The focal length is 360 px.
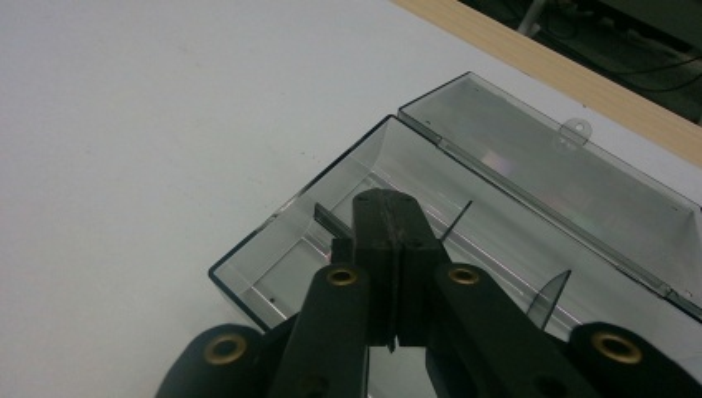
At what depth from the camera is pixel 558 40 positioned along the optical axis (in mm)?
1510

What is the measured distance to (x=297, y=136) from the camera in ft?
0.781

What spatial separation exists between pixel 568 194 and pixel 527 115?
0.239 feet

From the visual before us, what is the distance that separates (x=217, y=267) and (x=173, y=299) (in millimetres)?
54

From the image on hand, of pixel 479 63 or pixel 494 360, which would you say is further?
pixel 479 63

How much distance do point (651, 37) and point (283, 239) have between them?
1984 millimetres

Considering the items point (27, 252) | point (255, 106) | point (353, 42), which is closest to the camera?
point (27, 252)

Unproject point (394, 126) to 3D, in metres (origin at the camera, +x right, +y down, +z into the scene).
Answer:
(0.025, -0.040, 0.200)

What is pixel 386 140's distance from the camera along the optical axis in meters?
0.210

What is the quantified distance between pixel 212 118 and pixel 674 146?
357 millimetres

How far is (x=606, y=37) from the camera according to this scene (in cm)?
155.6

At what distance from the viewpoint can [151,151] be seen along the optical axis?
21.8 cm

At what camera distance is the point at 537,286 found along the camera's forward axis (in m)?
0.198

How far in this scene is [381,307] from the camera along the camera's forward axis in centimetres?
8.2

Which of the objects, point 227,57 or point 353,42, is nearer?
point 227,57

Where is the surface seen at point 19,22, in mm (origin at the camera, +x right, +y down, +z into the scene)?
(-246, -131, 266)

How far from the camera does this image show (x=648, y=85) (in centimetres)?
139.7

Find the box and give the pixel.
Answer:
(272, 231)
